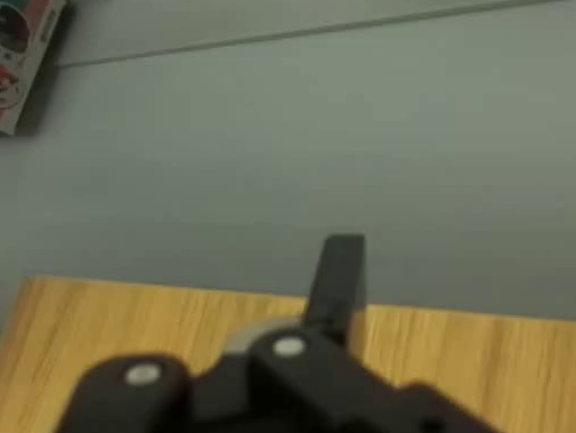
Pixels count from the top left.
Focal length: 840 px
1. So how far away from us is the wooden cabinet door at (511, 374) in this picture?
31.8 cm
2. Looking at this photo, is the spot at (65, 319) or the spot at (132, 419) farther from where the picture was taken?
the spot at (65, 319)
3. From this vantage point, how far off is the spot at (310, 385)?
10.9 cm
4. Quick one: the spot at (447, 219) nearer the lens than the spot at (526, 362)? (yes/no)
no
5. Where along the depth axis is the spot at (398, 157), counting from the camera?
88.3 cm
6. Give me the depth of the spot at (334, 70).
99.0 cm
